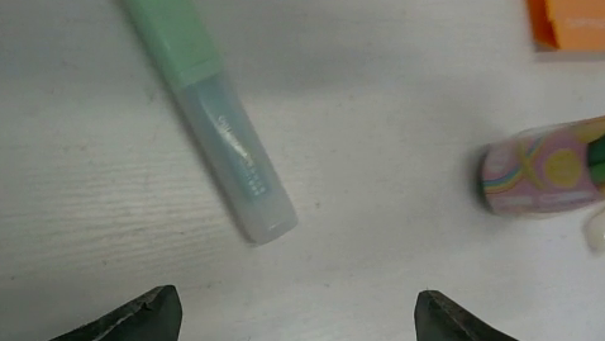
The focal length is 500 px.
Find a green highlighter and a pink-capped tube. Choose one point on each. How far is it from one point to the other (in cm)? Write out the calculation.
Green highlighter: pixel (208, 124), depth ≈ 20.8 cm
Pink-capped tube: pixel (601, 157), depth ≈ 21.8 cm
Difference in the image plane ≈ 17.2 cm
Depth difference = 21.8 - 20.8 = 1.0 cm
Total distance = sqrt(difference in the image plane^2 + depth difference^2) = sqrt(17.2^2 + 1.0^2) = 17.2 cm
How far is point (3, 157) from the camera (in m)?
0.184
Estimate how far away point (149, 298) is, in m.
0.132
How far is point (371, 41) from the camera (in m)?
0.258
